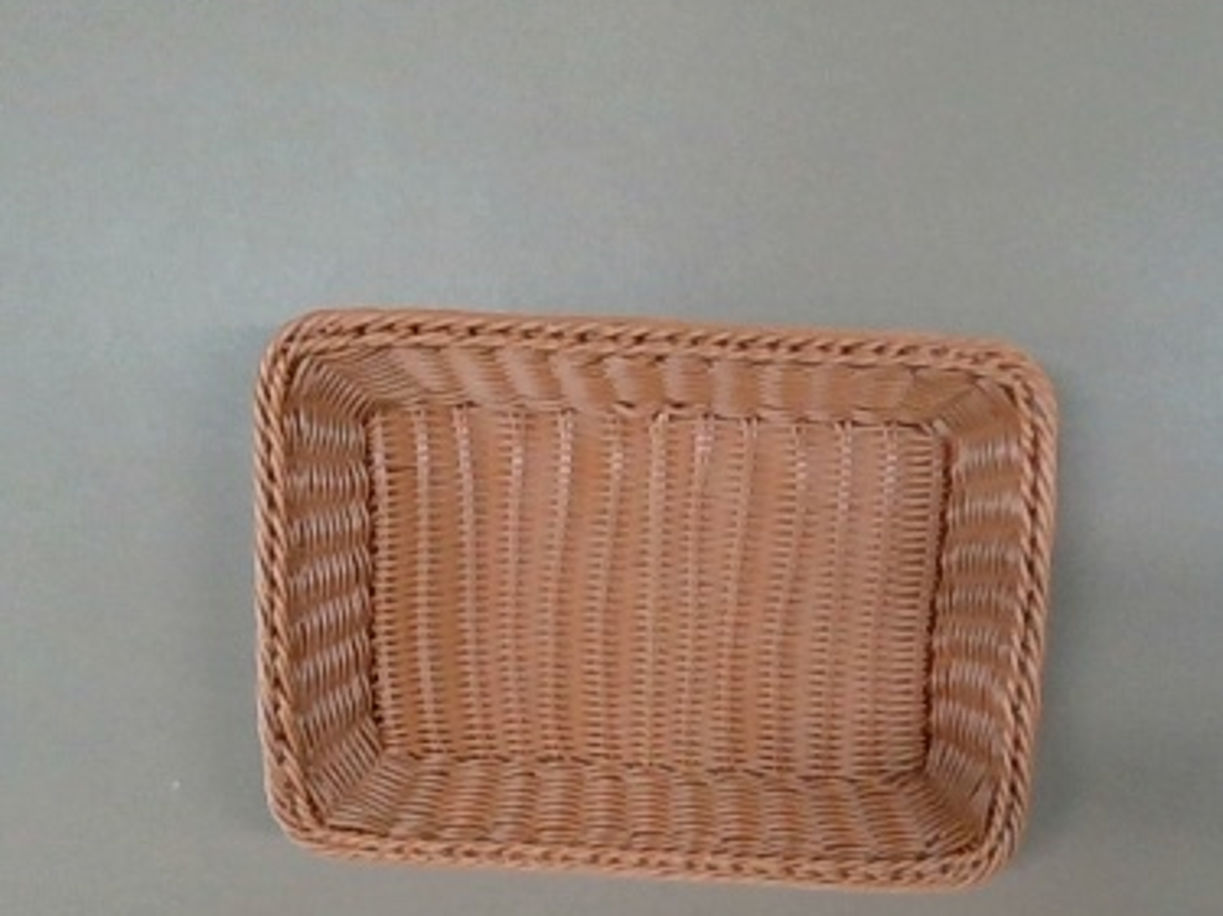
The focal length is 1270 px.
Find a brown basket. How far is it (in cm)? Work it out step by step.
Pixel: (631, 594)
Opposite edges: (260, 579), (1042, 619)
Size in pixels = √((1042 - 260)² + (619 - 579)²) = 783 px
Real size ≈ 34.3 cm
Distance = focal length × real size / size in pixels = 1270 × 34.3 / 783 = 55.6 cm
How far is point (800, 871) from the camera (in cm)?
57.3
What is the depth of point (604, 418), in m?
0.598
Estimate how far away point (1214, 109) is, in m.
0.573
